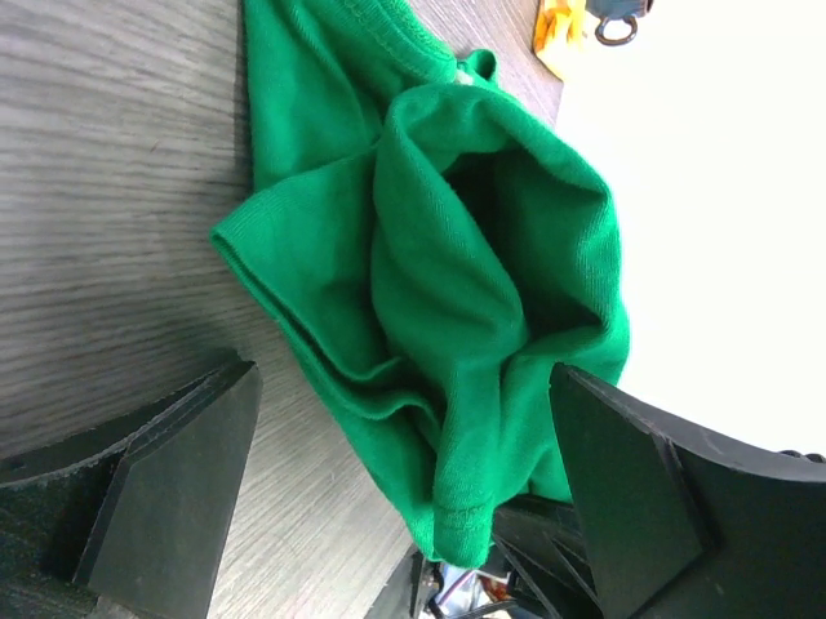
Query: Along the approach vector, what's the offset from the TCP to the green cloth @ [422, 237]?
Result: About 0.6 in.
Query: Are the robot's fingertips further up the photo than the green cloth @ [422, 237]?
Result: No.
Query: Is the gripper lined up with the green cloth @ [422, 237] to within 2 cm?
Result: no
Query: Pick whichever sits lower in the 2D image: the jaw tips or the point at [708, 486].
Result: The point at [708, 486].
